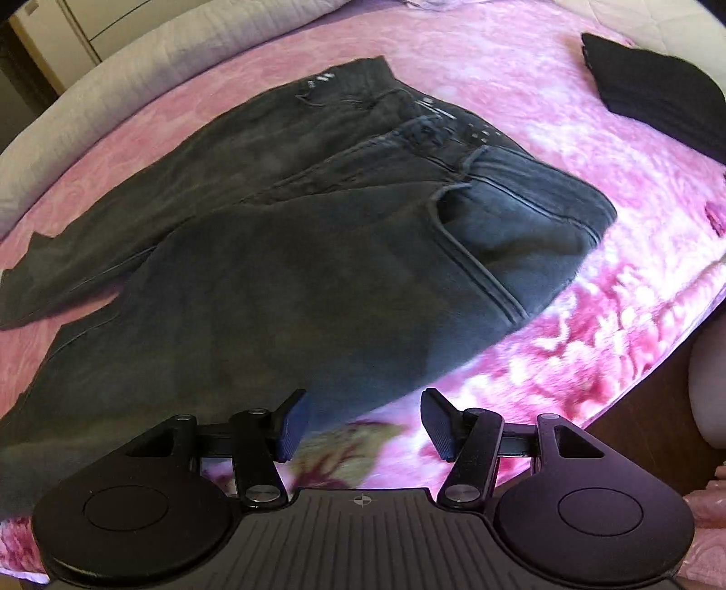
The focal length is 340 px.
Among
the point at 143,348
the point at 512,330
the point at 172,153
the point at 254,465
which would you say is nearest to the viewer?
the point at 254,465

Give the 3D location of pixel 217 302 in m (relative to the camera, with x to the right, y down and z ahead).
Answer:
(-0.114, -0.010, 0.247)

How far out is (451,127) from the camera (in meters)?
0.28

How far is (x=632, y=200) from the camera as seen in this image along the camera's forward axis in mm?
247

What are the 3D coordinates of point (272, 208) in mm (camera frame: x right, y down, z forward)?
(-74, -87, 258)

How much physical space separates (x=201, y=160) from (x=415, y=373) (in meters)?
0.37

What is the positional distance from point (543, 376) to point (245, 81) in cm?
61.9

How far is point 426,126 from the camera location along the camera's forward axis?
28.4 centimetres

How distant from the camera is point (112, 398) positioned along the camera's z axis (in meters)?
0.23

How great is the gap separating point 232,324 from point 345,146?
7.84 inches

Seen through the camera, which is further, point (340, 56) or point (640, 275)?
point (340, 56)

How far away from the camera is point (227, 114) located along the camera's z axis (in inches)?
15.28

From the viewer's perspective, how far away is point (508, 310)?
0.20 metres

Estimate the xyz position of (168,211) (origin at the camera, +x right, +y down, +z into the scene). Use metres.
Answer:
(-0.224, -0.118, 0.329)

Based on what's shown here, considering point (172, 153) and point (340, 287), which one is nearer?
point (340, 287)

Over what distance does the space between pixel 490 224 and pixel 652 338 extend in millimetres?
166

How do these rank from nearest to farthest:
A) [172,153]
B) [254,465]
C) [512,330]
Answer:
[254,465]
[512,330]
[172,153]

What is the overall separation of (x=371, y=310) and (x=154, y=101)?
0.72 m

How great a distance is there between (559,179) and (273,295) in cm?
24.9

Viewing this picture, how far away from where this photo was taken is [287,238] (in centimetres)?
24.8

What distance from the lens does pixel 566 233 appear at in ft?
0.70

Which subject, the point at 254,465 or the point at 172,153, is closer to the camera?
the point at 254,465

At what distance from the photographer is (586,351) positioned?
205mm
